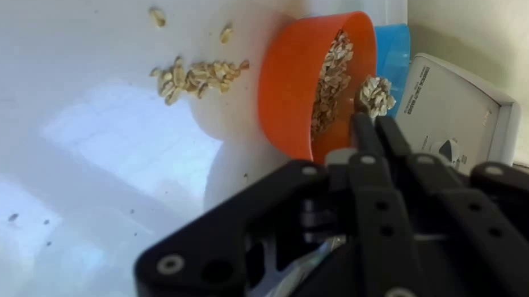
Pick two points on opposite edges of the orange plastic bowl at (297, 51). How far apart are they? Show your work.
Real size ≈ 9.6 cm
Edge pixels: (288, 155), (336, 15)
Size in pixels = sqrt((336 - 288)^2 + (155 - 15)^2) = 148 px
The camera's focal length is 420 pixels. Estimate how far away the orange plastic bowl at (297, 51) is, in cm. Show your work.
Distance = focal length * real size / size in pixels = 420 * 9.6 / 148 = 27.2 cm
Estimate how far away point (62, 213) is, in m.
0.171
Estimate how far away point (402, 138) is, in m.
0.145
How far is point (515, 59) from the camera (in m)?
0.655
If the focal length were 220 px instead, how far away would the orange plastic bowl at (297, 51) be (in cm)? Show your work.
Distance = focal length * real size / size in pixels = 220 * 9.6 / 148 = 14.3 cm
